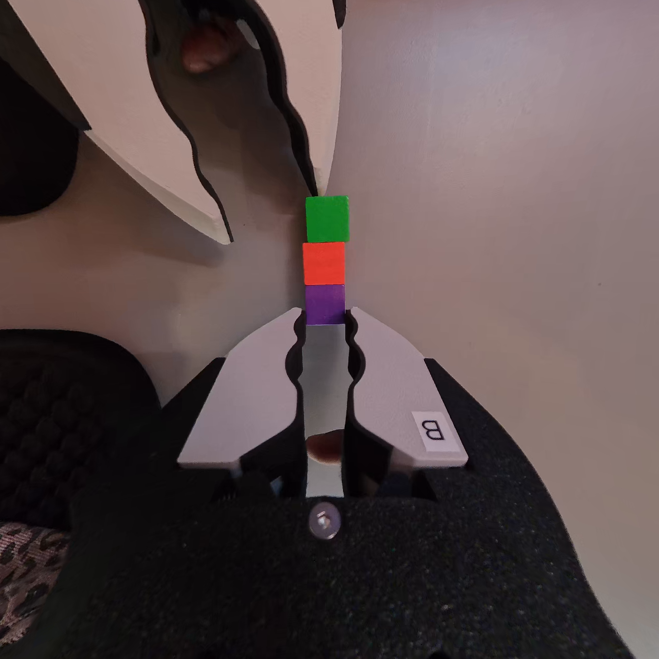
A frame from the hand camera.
**Question:** Depth check: which is nearer the camera, the point at <428, 31> or the point at <24, 26>?
**Answer:** the point at <24, 26>

**Question:** Please estimate how far the point at <638, 371> lies from the point at <478, 187>. Give it in inches.
**Answer:** 6.2 inches

**Question:** Is the point at <638, 371> or is the point at <478, 187> the farther one from the camera?
**Answer:** the point at <638, 371>

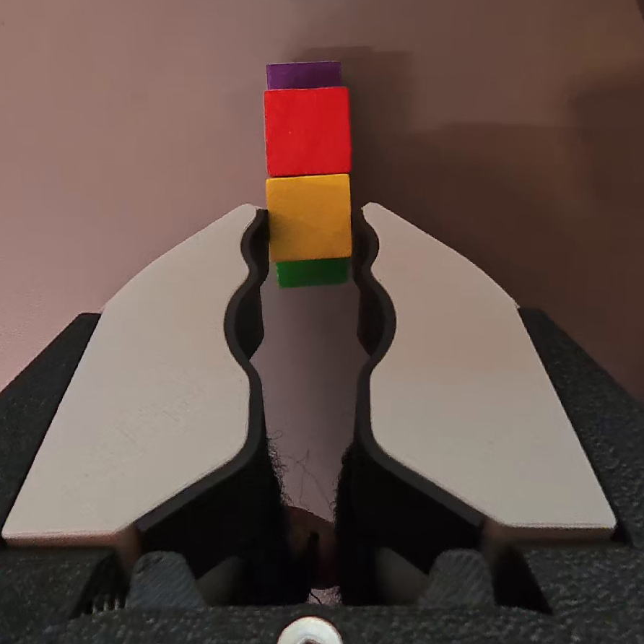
**Question:** Depth check: which is nearer the camera, the point at <583, 309> or the point at <523, 407>?
**Answer:** the point at <523, 407>

**Question:** Please estimate how far the point at <321, 143> lies from the point at <583, 309>. Give it in inches.
**Answer:** 4.2 inches

**Question:** Is the point at <477, 271> or is the point at <64, 63> the farther one from the camera?
**Answer:** the point at <64, 63>

